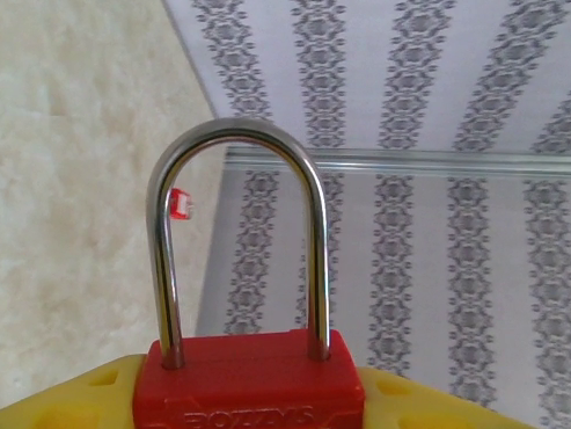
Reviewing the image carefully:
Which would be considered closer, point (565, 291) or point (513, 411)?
point (513, 411)

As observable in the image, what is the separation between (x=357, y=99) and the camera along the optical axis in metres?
0.781

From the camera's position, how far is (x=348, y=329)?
83.1 centimetres

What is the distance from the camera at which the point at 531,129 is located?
81.3cm

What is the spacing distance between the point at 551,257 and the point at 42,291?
819 millimetres

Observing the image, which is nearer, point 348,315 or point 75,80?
point 75,80

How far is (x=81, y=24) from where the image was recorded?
420 mm

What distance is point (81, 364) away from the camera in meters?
0.449

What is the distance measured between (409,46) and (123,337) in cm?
54.9

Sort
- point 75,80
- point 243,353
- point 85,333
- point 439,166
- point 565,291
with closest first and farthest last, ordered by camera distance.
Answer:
point 243,353 < point 75,80 < point 85,333 < point 565,291 < point 439,166

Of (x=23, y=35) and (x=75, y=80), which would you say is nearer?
(x=23, y=35)

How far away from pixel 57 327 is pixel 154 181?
38.9 centimetres

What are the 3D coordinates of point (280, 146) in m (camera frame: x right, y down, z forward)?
(-0.001, -0.012, 0.083)

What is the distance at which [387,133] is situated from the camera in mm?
867

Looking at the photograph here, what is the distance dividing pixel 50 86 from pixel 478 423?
415mm

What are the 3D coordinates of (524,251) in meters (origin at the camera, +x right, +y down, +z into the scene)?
(0.425, 0.066, 0.846)

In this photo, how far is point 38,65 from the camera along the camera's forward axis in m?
0.365

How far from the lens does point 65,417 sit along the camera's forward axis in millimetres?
70

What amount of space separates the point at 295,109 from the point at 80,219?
48.4 cm

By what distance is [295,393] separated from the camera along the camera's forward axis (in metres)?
0.074

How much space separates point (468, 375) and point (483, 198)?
1.060ft

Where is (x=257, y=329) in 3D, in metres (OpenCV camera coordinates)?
(-0.053, 0.215, 0.848)

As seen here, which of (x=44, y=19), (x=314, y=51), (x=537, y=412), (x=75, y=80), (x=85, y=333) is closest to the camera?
(x=44, y=19)
